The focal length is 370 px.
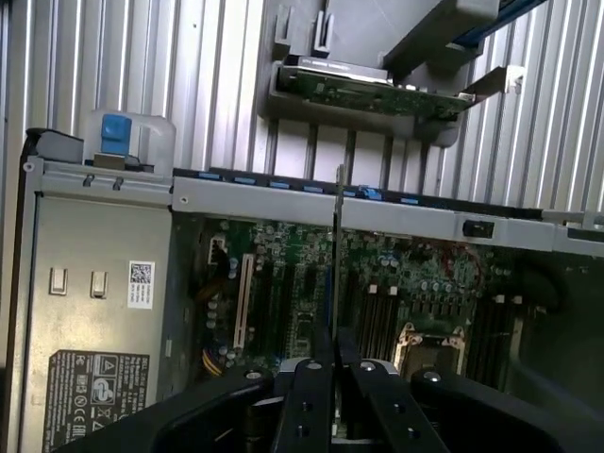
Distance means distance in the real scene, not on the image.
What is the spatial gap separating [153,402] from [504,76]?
0.310m

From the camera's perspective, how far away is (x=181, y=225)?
22.5cm

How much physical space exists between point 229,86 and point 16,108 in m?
0.189

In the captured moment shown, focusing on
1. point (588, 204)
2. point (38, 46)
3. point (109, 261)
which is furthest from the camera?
point (588, 204)

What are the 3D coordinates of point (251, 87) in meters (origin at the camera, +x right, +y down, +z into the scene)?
(-0.048, -0.138, 0.355)

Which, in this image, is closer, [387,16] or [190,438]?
[190,438]

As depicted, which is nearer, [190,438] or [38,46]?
[190,438]

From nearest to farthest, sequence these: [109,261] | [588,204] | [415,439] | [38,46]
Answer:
[415,439] → [109,261] → [38,46] → [588,204]

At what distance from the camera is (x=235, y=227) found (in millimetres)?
349

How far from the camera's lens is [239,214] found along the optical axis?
19.7 centimetres

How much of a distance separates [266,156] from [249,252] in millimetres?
95

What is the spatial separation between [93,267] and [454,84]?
364 mm

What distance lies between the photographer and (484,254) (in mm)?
386

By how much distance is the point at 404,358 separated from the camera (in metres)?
0.382

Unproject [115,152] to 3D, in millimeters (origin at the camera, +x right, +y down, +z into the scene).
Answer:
(-97, -41, 193)

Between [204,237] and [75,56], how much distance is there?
0.198 metres

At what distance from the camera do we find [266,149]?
362 mm

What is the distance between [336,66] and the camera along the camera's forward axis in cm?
28.7

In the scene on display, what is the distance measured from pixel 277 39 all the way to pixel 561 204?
0.353 m

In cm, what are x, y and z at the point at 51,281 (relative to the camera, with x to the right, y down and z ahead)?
(-12.8, 2.6, 18.9)

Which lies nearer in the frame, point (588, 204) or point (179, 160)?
point (179, 160)

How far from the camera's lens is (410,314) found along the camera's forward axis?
38.0 centimetres

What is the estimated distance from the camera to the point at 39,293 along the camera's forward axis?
0.188m
